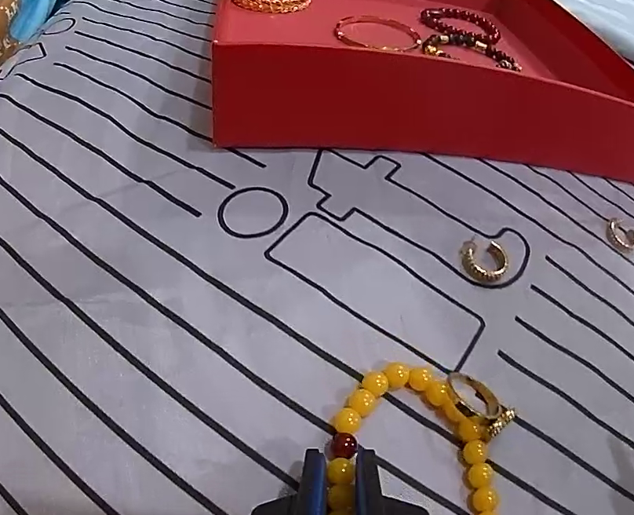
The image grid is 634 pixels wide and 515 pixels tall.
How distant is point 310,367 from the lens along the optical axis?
140mm

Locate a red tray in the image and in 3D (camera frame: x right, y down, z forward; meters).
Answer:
[442,96], at (0.050, -0.068, 0.187)

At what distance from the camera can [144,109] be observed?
0.213 metres

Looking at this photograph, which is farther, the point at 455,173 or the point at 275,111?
the point at 455,173

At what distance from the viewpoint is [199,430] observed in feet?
0.404

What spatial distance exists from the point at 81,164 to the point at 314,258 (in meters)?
0.108

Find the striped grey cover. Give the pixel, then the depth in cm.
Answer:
(65, 315), 13.9 cm

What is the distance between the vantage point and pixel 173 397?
0.128m

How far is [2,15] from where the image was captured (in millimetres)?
256

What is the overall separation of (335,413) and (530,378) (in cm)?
6.9

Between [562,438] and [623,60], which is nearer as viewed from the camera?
[562,438]

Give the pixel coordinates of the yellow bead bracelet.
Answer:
(477, 472)

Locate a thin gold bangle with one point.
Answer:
[379,34]

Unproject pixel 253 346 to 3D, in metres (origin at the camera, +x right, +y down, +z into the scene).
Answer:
(-0.019, 0.026, 0.142)

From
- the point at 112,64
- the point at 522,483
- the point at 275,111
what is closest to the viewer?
the point at 522,483

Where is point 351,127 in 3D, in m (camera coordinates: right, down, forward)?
(0.014, -0.055, 0.197)

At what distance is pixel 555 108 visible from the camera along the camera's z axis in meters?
0.194

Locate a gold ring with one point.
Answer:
(477, 402)

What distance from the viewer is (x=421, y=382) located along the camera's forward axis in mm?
139

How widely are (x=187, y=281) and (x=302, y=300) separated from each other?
3.8 cm

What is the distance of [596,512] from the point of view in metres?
0.118

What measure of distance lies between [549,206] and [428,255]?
3.07 inches
